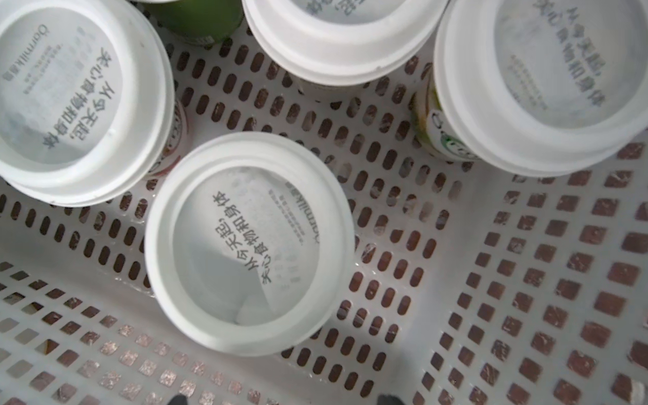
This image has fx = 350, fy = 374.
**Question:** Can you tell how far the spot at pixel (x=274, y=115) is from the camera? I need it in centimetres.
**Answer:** 19.3 centimetres

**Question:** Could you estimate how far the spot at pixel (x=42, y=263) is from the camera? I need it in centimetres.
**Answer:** 17.5 centimetres

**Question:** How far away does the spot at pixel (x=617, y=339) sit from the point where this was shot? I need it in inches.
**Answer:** 4.7 inches

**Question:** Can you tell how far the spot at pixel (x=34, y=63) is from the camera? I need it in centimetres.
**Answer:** 11.3 centimetres

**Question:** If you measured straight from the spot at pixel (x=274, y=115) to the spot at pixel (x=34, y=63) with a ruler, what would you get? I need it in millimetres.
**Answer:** 109 millimetres

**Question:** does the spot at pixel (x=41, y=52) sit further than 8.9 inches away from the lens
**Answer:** no

